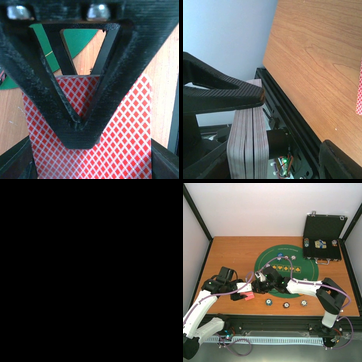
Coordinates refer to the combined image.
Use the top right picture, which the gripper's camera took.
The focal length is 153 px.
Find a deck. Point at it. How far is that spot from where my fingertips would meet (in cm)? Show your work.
Where the fingertips would meet: pixel (281, 147), depth: about 9.5 cm
Deck: pixel (248, 144), depth: about 5.8 cm
Forward = object depth - fingertip depth = 5.8 - 9.5 = -3.7 cm
Right of the fingertips: about -1.3 cm
Down from the fingertips: about -1.4 cm
Distance = sqrt(forward^2 + right^2 + down^2) = sqrt((-3.7)^2 + (-1.3)^2 + (-1.4)^2) = 4.2 cm
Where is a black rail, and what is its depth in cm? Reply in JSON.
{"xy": [287, 105], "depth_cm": 36.5}
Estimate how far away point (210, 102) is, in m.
0.077
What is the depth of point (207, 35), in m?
0.441
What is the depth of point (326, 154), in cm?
8.2
